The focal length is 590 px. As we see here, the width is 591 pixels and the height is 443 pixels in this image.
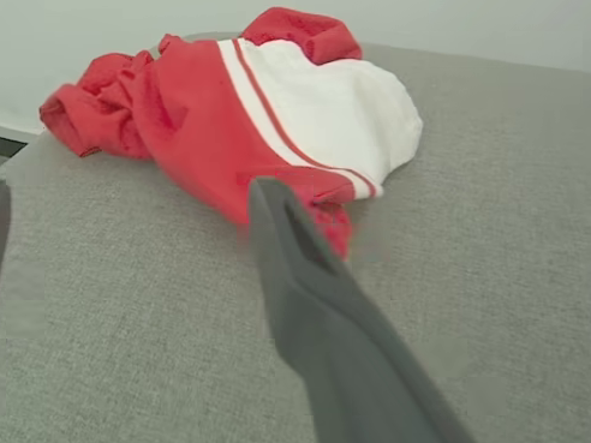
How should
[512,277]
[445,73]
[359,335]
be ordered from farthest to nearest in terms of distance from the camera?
1. [445,73]
2. [512,277]
3. [359,335]

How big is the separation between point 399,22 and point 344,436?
0.672 metres

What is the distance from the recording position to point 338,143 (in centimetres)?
30.7

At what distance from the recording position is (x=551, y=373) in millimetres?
262

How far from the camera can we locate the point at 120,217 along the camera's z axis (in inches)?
12.06

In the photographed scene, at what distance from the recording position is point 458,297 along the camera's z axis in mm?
284

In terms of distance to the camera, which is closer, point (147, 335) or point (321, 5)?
point (147, 335)

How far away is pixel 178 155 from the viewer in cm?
28.3

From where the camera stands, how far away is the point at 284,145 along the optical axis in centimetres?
30.4

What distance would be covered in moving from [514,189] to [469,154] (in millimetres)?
37

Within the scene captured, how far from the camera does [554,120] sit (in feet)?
1.357

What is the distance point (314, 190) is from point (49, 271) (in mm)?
133

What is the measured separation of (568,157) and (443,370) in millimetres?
178

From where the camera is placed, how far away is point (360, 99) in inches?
13.28

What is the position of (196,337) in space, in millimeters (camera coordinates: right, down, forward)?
(-42, 50, 254)

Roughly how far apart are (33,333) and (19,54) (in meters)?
0.690

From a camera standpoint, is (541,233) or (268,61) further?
(268,61)

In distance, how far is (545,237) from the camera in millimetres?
319

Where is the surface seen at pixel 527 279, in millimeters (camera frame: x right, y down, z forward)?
(99, 25, 296)

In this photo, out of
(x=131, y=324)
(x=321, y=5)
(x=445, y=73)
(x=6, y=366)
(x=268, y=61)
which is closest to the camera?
(x=6, y=366)

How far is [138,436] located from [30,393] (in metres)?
0.048

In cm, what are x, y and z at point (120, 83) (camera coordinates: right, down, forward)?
(-10.4, -8.6, 34.5)

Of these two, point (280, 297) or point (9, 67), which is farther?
point (9, 67)
